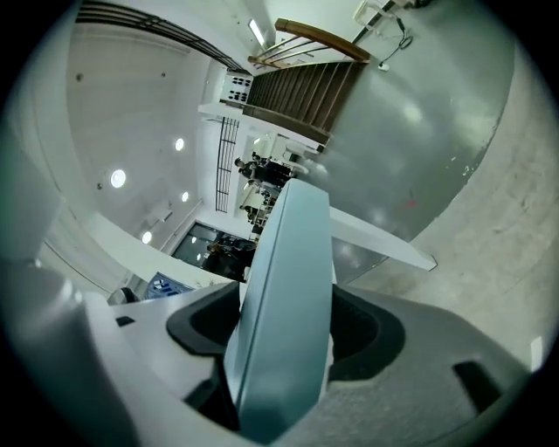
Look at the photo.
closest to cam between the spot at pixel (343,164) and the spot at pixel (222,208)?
The spot at pixel (343,164)
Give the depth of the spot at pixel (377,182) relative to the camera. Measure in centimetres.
64 centimeters
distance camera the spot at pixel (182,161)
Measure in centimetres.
552 centimeters
